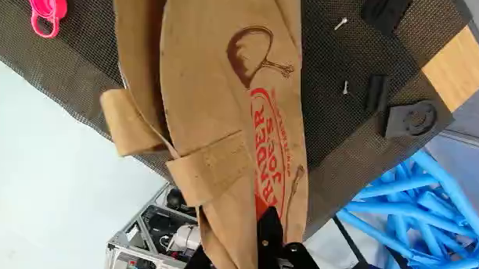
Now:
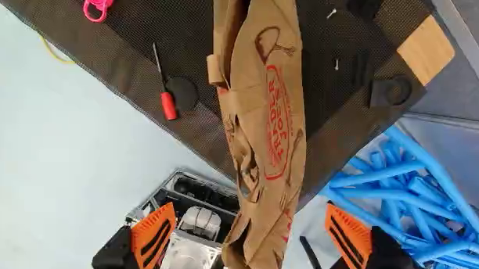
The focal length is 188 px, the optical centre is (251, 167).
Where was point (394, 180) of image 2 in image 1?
[403, 194]
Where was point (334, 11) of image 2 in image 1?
[345, 20]
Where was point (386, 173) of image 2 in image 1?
[395, 187]
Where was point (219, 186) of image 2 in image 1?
hidden
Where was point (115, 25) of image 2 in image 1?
[71, 40]
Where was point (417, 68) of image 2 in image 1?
[445, 92]
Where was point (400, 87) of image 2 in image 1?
[422, 114]
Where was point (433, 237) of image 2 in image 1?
[442, 253]
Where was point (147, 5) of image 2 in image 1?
[107, 15]
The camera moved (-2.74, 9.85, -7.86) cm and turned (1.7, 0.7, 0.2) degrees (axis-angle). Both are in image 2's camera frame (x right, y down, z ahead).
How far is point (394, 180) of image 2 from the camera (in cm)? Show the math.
Same point in image 1: (403, 194)
Lens distortion: small
With the camera's turn undone = (403, 194) rotated by (-1.7, -0.7, -0.2) degrees = (400, 199)
Disparity in y = 199 - 180 = 19 px
Pixels from centre = 199 - 167 = 32 px
Depth = (focal length * move down - pixels from centre * move ahead) / disparity = (188 * 9.85 - 32 * (-7.86)) / 19 = (1851.8 - (-251.52)) / 19 = 2103.32 / 19 = 110.7 cm
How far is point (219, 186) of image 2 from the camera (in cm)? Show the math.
Same point in image 1: hidden, so can't triangulate
Estimated depth: about 116.4 cm
